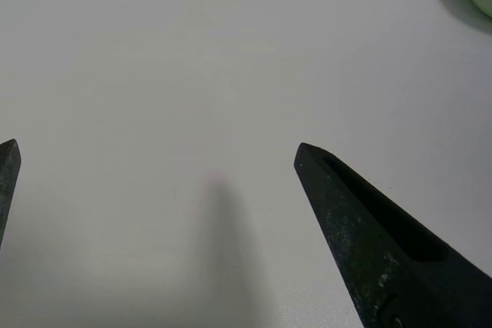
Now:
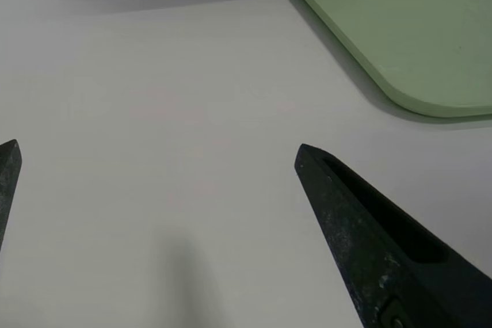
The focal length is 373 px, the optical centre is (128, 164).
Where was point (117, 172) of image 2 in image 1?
[128, 97]
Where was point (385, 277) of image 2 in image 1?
on the gripper
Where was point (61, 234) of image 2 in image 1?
[63, 172]
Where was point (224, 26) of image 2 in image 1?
out of view
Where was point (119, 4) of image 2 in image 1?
out of view
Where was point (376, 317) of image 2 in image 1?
on the gripper
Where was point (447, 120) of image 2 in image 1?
out of view
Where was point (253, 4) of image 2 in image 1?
out of view
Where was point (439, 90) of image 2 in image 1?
out of view
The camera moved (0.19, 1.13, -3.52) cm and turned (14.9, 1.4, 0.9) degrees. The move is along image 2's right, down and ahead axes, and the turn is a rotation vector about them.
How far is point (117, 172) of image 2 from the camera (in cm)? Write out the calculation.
Same point in image 1: (128, 97)
Lens distortion: small
Without the rotation = (128, 97) rotated by (-14.9, -1.4, -0.9) degrees = (119, 195)
Disparity in y = 195 − 172 = 23 px
Pixels from centre = 195 − 164 = 31 px
Depth = (focal length × move down − pixels from centre × move ahead) / disparity = (373 × 1.13 − 31 × (-3.52)) / 23 = (421.49 − (-109.12)) / 23 = 530.61 / 23 = 23.1 cm
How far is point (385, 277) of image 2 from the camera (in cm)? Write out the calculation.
Same point in image 1: it moves with the camera, so can't triangulate
Depth by eye ≈ 8.0 cm
